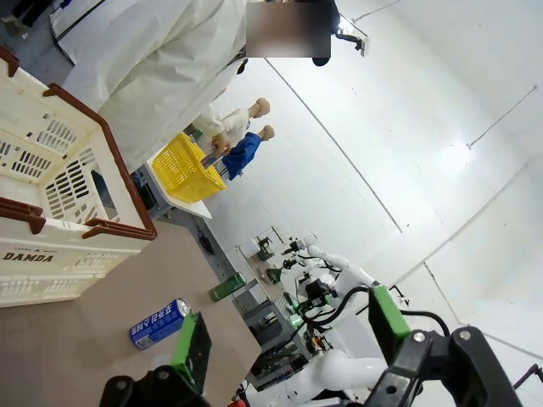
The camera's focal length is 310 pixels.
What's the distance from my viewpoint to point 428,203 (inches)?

159.9 in.

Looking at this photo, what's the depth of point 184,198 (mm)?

Close to 1441 mm.

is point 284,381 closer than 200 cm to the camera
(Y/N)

Y

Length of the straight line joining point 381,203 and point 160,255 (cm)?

roughly 385.8 cm

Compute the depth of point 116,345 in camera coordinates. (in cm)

That's 46.9 cm.

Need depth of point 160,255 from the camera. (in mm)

Estimated at 882 mm.

